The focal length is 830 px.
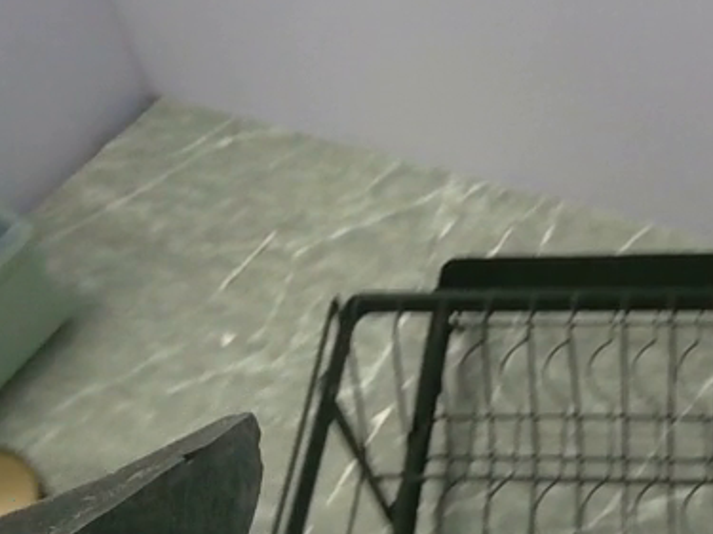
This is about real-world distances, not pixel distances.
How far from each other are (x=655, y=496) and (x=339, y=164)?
50.4cm

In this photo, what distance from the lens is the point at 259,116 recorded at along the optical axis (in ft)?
3.32

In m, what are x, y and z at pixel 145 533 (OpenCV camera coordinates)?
(-0.026, 0.034, 0.111)

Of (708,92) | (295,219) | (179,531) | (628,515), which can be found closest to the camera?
(179,531)

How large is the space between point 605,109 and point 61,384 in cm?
53.9

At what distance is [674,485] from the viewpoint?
56.9 cm

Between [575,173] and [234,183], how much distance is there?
1.214ft

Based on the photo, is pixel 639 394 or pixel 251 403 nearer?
pixel 639 394

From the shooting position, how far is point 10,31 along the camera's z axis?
95.3cm

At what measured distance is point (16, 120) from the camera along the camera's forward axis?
38.87 inches

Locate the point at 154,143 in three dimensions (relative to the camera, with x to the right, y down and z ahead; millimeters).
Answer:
(-221, -138, 1021)

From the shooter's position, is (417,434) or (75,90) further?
(75,90)

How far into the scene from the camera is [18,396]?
2.624 feet

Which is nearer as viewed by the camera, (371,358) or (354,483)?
(354,483)

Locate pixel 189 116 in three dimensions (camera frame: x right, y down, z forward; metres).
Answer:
(-0.187, -0.174, 1.043)

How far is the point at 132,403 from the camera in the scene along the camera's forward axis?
0.76 meters

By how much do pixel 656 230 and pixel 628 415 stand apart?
0.21 m

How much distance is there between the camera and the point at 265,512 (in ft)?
2.13

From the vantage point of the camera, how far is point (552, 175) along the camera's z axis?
789 millimetres

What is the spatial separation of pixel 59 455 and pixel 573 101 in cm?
52.9

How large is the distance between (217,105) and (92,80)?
0.456 feet

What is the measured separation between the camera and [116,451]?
730 mm

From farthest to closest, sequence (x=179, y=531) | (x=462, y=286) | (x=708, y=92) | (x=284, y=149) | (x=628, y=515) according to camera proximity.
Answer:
(x=284, y=149) → (x=462, y=286) → (x=708, y=92) → (x=628, y=515) → (x=179, y=531)
